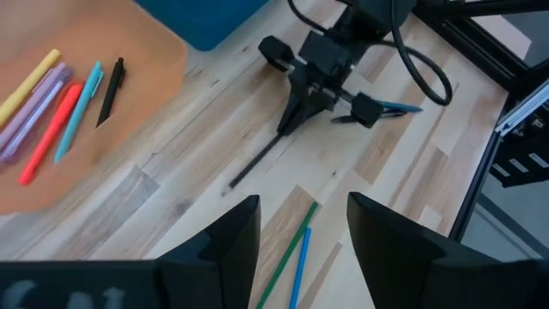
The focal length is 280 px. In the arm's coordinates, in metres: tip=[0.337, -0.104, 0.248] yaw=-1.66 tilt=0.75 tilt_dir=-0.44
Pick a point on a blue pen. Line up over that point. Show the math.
Blue pen: at (96, 75)
Where the gripper would land: (223, 240)
Error right in the image ≈ -0.174 m
Error up in the image ≈ 0.196 m
Image right, in the arm's axes = (cos(yaw), sin(yaw)) = (cos(-1.66), sin(-1.66)) = (-0.089, -0.996)
Image up, in the arm's axes = (-sin(yaw), cos(yaw)) = (0.996, -0.089)
Move = error right × image right + error up × image up = -0.174 × (-0.089, -0.996) + 0.196 × (0.996, -0.089) = (0.211, 0.156) m
Goal = tip + move = (0.337, -0.104) + (0.211, 0.156) = (0.548, 0.052) m
Distance to move = √(0.211² + 0.156²) = 0.262 m
Lined up before moving (within 0.02 m)? 0.262 ≥ 0.02, so no
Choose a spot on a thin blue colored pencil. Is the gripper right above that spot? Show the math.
Thin blue colored pencil: at (307, 230)
Where the gripper would land: (223, 240)
Error right in the image ≈ 0.107 m
Error up in the image ≈ 0.014 m
Image right, in the arm's axes = (cos(yaw), sin(yaw)) = (cos(-1.66), sin(-1.66)) = (-0.089, -0.996)
Image up, in the arm's axes = (-sin(yaw), cos(yaw)) = (0.996, -0.089)
Move = error right × image right + error up × image up = 0.107 × (-0.089, -0.996) + 0.014 × (0.996, -0.089) = (0.004, -0.108) m
Goal = tip + move = (0.337, -0.104) + (0.004, -0.108) = (0.341, -0.212) m
Distance to move = √(0.004² + (-0.108)²) = 0.108 m
Lined up (within 0.02 m)? 0.108 ≥ 0.02, so no
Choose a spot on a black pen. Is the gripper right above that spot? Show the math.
Black pen: at (118, 71)
Where the gripper would land: (223, 240)
Error right in the image ≈ -0.150 m
Error up in the image ≈ 0.206 m
Image right, in the arm's axes = (cos(yaw), sin(yaw)) = (cos(-1.66), sin(-1.66)) = (-0.089, -0.996)
Image up, in the arm's axes = (-sin(yaw), cos(yaw)) = (0.996, -0.089)
Move = error right × image right + error up × image up = -0.150 × (-0.089, -0.996) + 0.206 × (0.996, -0.089) = (0.219, 0.131) m
Goal = tip + move = (0.337, -0.104) + (0.219, 0.131) = (0.556, 0.027) m
Distance to move = √(0.219² + 0.131²) = 0.255 m
Lined up (within 0.02 m)? 0.255 ≥ 0.02, so no
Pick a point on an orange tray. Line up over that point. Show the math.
Orange tray: at (99, 30)
Where the gripper would land: (223, 240)
Error right in the image ≈ -0.187 m
Error up in the image ≈ 0.272 m
Image right, in the arm's axes = (cos(yaw), sin(yaw)) = (cos(-1.66), sin(-1.66)) = (-0.089, -0.996)
Image up, in the arm's axes = (-sin(yaw), cos(yaw)) = (0.996, -0.089)
Move = error right × image right + error up × image up = -0.187 × (-0.089, -0.996) + 0.272 × (0.996, -0.089) = (0.288, 0.162) m
Goal = tip + move = (0.337, -0.104) + (0.288, 0.162) = (0.625, 0.058) m
Distance to move = √(0.288² + 0.162²) = 0.330 m
Lined up before moving (within 0.02 m)? 0.330 ≥ 0.02, so no
